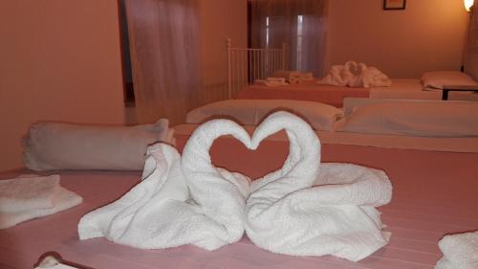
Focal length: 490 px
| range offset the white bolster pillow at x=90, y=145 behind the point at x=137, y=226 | 48 centimetres |
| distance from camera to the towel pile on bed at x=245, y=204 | 124 centimetres |
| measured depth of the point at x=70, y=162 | 169 centimetres |
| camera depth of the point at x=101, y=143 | 169 centimetres |
